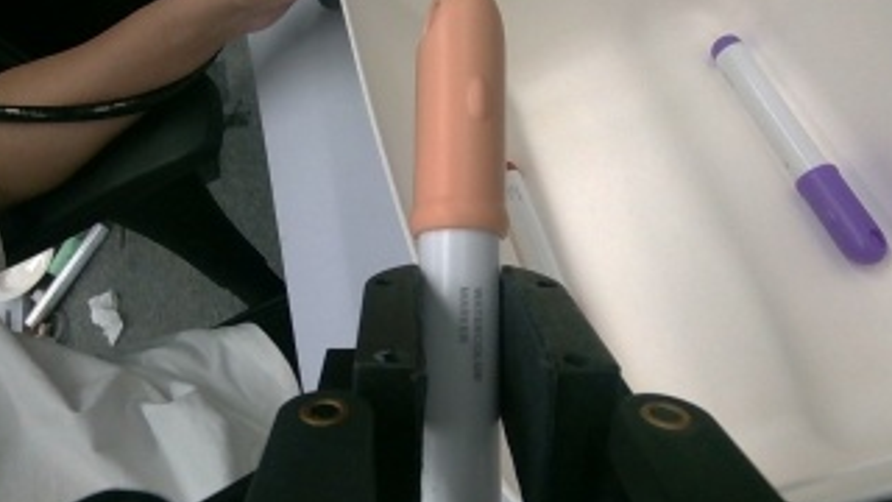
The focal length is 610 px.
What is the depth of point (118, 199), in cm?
45.0
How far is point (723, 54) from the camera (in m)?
0.307
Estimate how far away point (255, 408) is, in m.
0.471
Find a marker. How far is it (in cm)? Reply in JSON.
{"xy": [823, 188], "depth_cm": 26.6}
